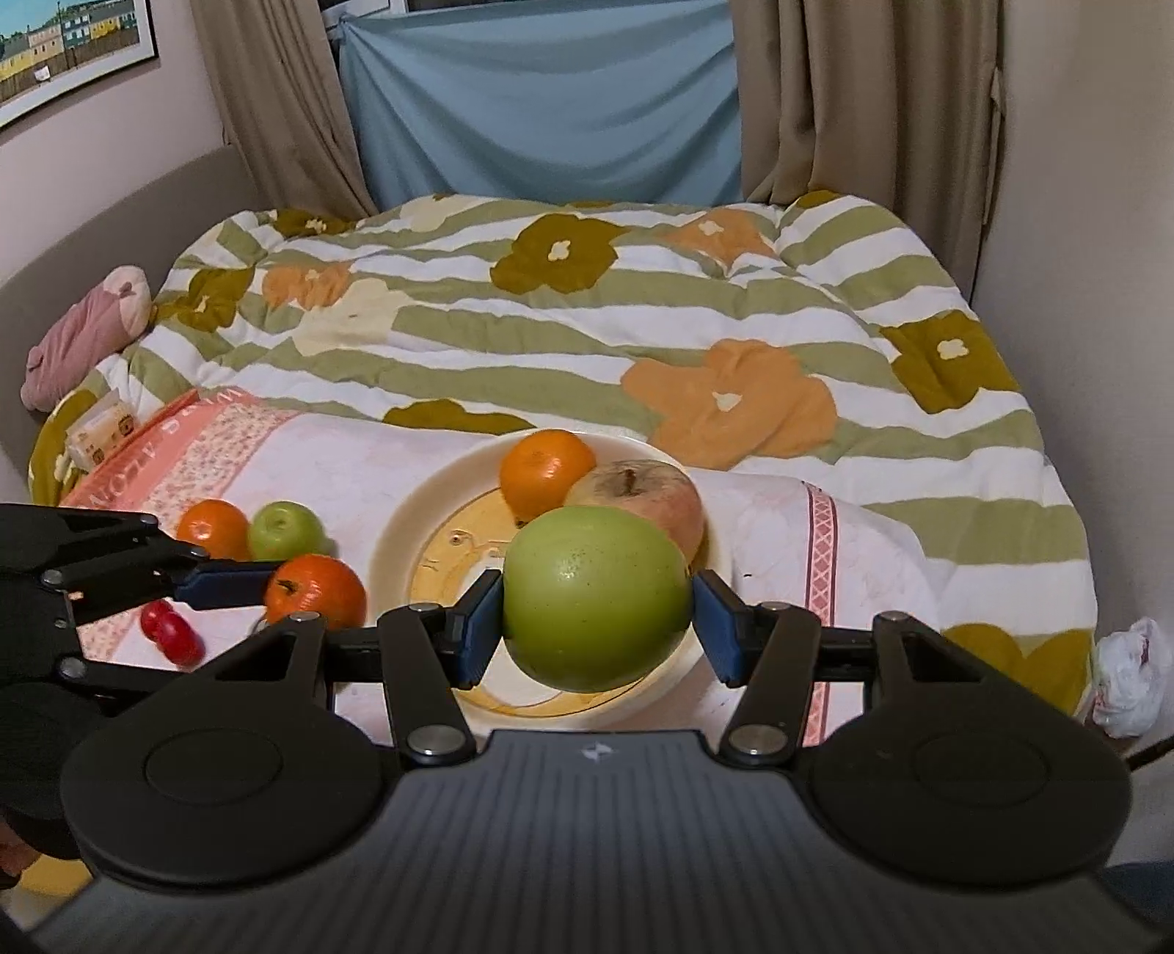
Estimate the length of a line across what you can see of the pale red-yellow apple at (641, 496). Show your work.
Real size ≈ 6.6 cm
Endpoints: (590, 471), (706, 528)
Apparent size = √((706 − 590)² + (528 − 471)²) = 129 px
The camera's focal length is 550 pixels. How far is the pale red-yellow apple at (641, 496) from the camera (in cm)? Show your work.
Depth = focal length × real size ÷ apparent size = 550 × 6.6 ÷ 129 = 28.1 cm
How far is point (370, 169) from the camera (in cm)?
146.2
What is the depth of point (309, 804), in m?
0.040
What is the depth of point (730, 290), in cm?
80.3
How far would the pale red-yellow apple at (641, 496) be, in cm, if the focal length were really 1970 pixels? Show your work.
Depth = focal length × real size ÷ apparent size = 1970 × 6.6 ÷ 129 = 100.8 cm
